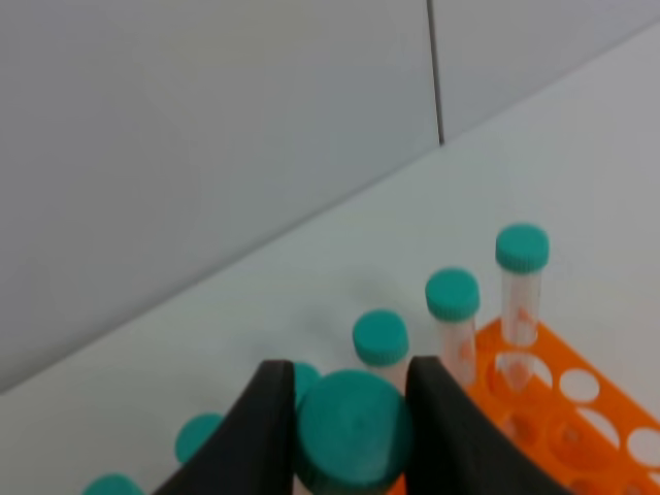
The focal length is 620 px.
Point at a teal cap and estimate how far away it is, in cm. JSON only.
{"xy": [354, 448], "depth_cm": 10.0}
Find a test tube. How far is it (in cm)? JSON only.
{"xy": [452, 288], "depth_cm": 24.7}
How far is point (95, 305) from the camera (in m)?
0.41
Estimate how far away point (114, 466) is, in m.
0.36
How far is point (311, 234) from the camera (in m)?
0.46
